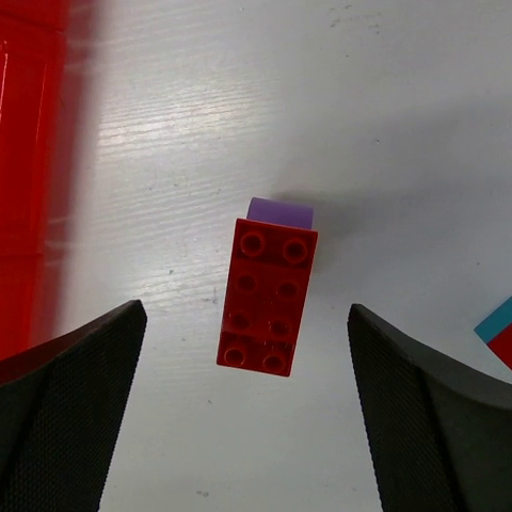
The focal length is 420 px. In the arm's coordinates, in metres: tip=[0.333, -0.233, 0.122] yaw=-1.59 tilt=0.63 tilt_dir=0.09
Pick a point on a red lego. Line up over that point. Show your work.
Red lego: at (273, 255)
Going straight down, the gripper lands at: (248, 296)
Gap right in the image: about 0.009 m
Gap up in the image: about 0.016 m
Image right, in the arm's axes = (cos(yaw), sin(yaw)) = (cos(-1.59), sin(-1.59)) = (-0.019, -1.000)
Image up, in the arm's axes = (-sin(yaw), cos(yaw)) = (1.000, -0.019)
Move = gap right * image right + gap up * image up = 0.009 * (-0.019, -1.000) + 0.016 * (1.000, -0.019) = (0.016, -0.009) m
New position = tip + move = (0.333, -0.233) + (0.016, -0.009) = (0.349, -0.242) m
Distance to move = sqrt(0.016^2 + (-0.009)^2) = 0.018 m
Lined up to begin with (within 0.02 m)? 0.018 < 0.02, so yes
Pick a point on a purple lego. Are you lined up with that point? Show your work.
Purple lego: at (264, 210)
Going straight down, the gripper lands at: (248, 296)
Gap right in the image: about 0.001 m
Gap up in the image: about 0.028 m
Image right, in the arm's axes = (cos(yaw), sin(yaw)) = (cos(-1.59), sin(-1.59)) = (-0.019, -1.000)
Image up, in the arm's axes = (-sin(yaw), cos(yaw)) = (1.000, -0.019)
Move = gap right * image right + gap up * image up = 0.001 * (-0.019, -1.000) + 0.028 * (1.000, -0.019) = (0.028, -0.002) m
New position = tip + move = (0.333, -0.233) + (0.028, -0.002) = (0.361, -0.235) m
Distance to move = sqrt(0.028^2 + (-0.002)^2) = 0.028 m
Lined up (within 0.02 m)? 0.028 >= 0.02, so no
